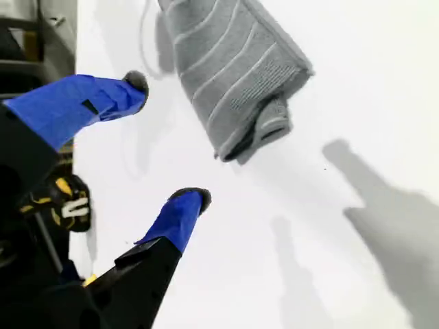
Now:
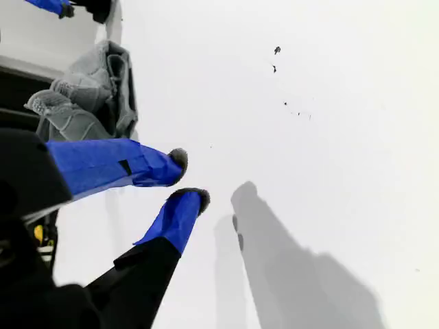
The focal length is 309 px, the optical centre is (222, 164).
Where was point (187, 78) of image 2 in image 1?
out of view
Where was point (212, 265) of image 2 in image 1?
out of view
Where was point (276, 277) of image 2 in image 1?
out of view
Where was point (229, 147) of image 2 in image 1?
out of view
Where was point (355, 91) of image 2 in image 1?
out of view
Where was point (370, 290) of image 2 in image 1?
out of view
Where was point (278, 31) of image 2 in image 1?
out of view
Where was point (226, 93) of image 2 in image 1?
out of view
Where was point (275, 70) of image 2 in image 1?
out of view
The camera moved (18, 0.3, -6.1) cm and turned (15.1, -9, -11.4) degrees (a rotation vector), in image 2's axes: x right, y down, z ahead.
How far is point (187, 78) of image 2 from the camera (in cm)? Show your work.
Same point in image 1: out of view, so can't triangulate
Depth by eye ~ 23.1 cm
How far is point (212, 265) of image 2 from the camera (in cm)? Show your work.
Same point in image 1: out of view, so can't triangulate
Depth by eye ~ 17.0 cm
